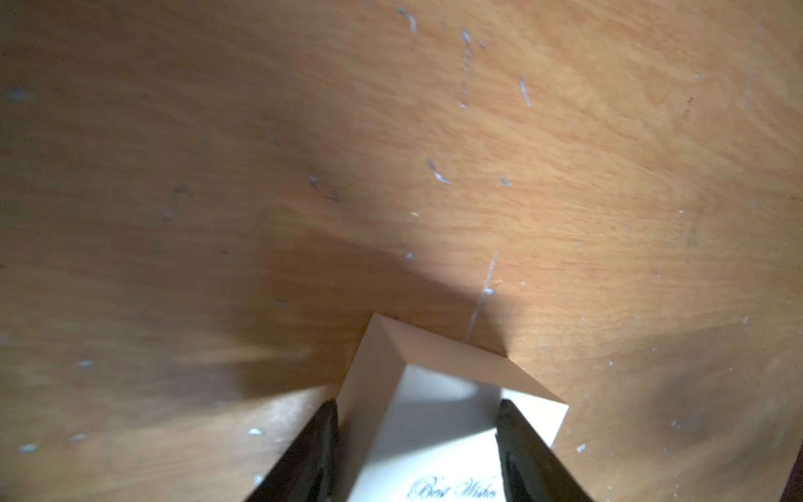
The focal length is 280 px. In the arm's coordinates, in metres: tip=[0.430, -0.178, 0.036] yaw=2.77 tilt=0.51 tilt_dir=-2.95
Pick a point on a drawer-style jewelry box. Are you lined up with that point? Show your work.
Drawer-style jewelry box: at (435, 435)
Going straight down, the gripper lands at: (406, 410)
Offset right in the picture: about 0.004 m
Offset up in the picture: about 0.000 m
Picture right, in the arm's axes = (cos(yaw), sin(yaw)) = (cos(2.77), sin(2.77)) = (-0.932, 0.363)
Picture up, in the arm's axes = (-sin(yaw), cos(yaw)) = (-0.363, -0.932)
Move = offset right * picture right + offset up * picture up = 0.004 * (-0.932, 0.363) + 0.000 * (-0.363, -0.932) = (-0.004, 0.001) m
Goal = tip + move = (0.430, -0.178) + (-0.004, 0.001) = (0.426, -0.177) m
Distance to move = sqrt((-0.004)^2 + 0.001^2) = 0.004 m
Lined up (within 0.02 m)? 0.004 < 0.02, so yes
